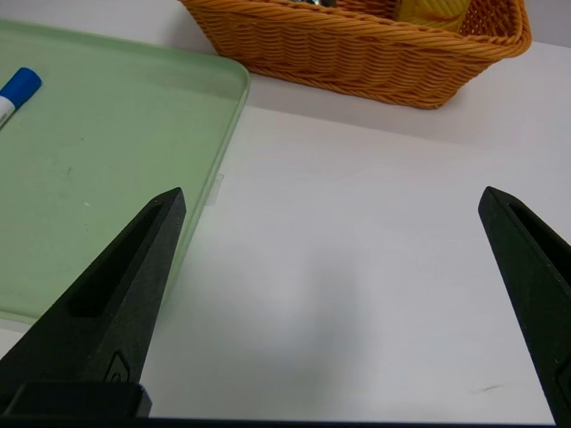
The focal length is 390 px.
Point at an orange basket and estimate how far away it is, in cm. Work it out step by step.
Location: (340, 49)
Edge pixels: (219, 54), (520, 54)
Apparent span = 520 - 219 = 301 px
True span: about 25.2 cm
Depth = focal length * true span / apparent span = 390 * 25.2 / 301 = 32.7 cm
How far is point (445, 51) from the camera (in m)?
0.28
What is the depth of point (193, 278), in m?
0.25
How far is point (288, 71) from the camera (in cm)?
35.9
